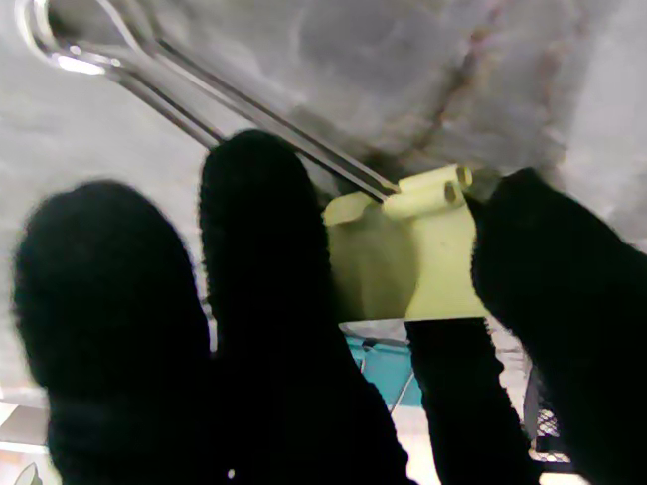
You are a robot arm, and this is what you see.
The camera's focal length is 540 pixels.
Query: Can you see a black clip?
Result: No
Query: Taking depth into account, what's the distance between the point at <396, 7> and the point at <528, 119>? Give it in millimetres. Use a full sentence.
Result: distance from the point at <396, 7> to the point at <528, 119> is roughly 28 mm
Query: The point at <61, 242> — depth? Give it in millimetres. Use a full sentence.
Result: The estimated depth of the point at <61, 242> from the camera is 70 mm.
Query: I'm trying to figure out if the pale yellow binder clip or the point at <103, 59> is closer to the camera. Which? Use a full sentence.
Result: Weighing the pale yellow binder clip against the point at <103, 59> for camera distance, the nearer is the point at <103, 59>.
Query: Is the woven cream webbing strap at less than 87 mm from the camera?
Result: No woven cream webbing strap in view, so I can't say.
